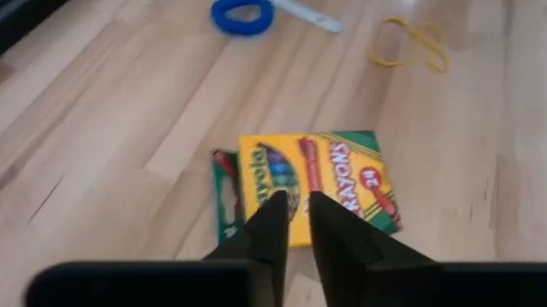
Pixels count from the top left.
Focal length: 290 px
Tell me how much more distant the spot at pixel (153, 4) is than the spot at pixel (243, 219). -> Approximately 6.3 cm.
For the spot at pixel (462, 245) and the spot at pixel (445, 40), which is farther from the camera? -> The spot at pixel (445, 40).
Which is closest to the camera between the spot at pixel (127, 248) and the spot at pixel (499, 103)? -> The spot at pixel (127, 248).
Estimate the distance between the camera and the spot at pixel (27, 135). -> Approximately 19.0 cm.
The spot at pixel (445, 40) from the spot at pixel (462, 245), distance? -> Approximately 21.4 cm.
